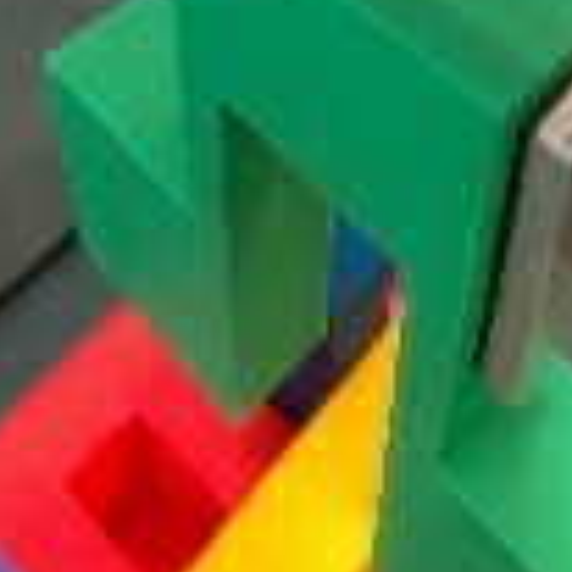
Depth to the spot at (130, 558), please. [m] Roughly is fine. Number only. 0.33
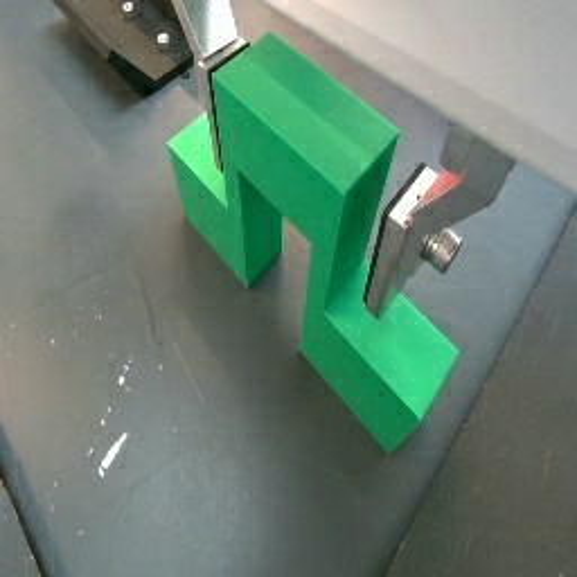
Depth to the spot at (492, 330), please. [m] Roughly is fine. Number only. 0.20
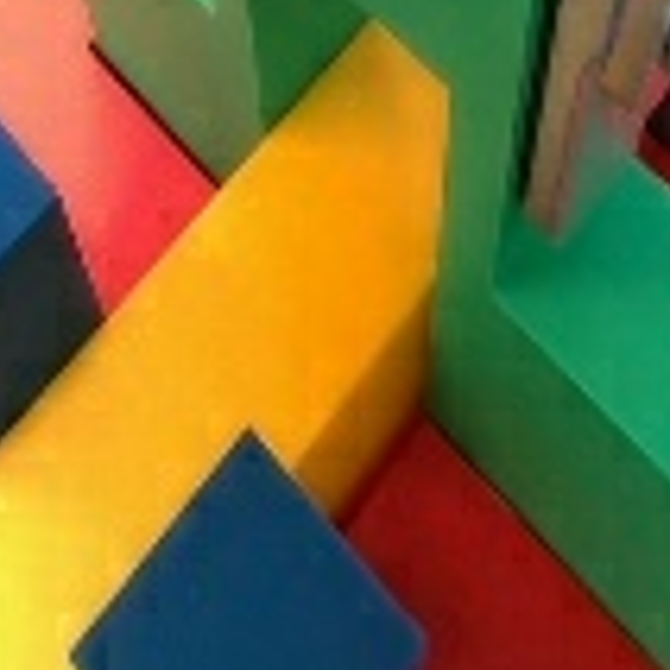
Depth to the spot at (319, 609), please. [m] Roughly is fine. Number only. 0.12
